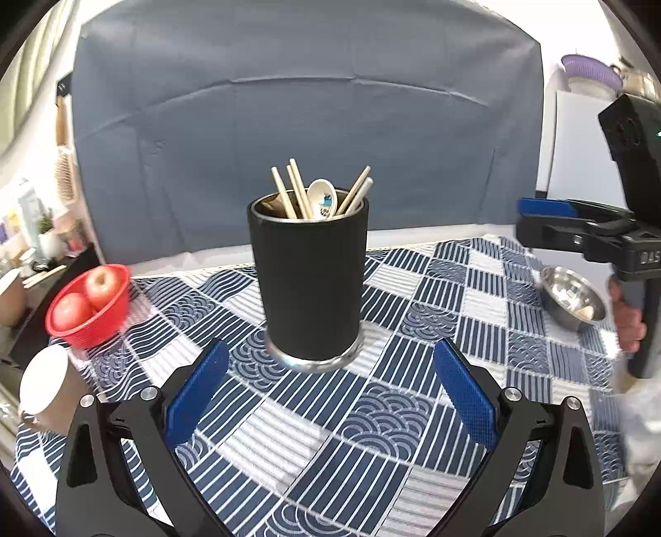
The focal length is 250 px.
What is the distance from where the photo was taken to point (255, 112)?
1.169 ft

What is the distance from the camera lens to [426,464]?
0.157 meters

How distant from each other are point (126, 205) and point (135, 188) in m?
0.045

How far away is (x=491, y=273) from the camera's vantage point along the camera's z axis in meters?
0.405

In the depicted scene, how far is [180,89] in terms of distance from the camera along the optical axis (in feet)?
0.974

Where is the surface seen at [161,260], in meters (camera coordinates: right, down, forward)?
(-0.359, -0.017, 0.457)

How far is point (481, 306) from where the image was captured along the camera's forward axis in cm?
33.1

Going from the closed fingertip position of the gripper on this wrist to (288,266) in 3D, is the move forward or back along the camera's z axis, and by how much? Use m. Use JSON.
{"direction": "forward", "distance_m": 0.062}

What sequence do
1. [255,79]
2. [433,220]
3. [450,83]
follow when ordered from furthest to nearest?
[433,220], [450,83], [255,79]

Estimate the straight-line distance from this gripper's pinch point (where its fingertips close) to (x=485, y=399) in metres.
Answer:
0.085

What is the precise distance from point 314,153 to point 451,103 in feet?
1.025

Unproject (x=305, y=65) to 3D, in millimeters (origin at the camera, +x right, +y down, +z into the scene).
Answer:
(-42, -345, 327)

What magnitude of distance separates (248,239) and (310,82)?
0.316 meters

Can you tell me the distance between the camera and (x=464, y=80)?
372mm

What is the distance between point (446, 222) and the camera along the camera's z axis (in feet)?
1.821

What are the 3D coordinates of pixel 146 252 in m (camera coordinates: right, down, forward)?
(-0.388, -0.036, 0.438)

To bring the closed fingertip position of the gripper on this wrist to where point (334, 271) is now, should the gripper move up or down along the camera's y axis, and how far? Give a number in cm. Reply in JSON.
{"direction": "up", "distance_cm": 3.3}

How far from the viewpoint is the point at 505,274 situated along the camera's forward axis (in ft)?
1.311

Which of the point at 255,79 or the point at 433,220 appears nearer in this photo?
the point at 255,79

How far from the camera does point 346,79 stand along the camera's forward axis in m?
0.353

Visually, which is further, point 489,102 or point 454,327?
point 489,102

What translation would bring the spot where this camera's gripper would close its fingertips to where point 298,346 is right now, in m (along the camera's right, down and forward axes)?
(-0.031, 0.042, 0.111)

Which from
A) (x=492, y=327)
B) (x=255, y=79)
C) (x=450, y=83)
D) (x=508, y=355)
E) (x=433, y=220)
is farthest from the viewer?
(x=433, y=220)

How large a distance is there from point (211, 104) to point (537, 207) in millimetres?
473

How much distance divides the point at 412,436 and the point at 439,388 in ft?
0.209

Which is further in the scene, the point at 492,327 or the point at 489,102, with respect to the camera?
the point at 489,102

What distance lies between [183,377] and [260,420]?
0.160 m
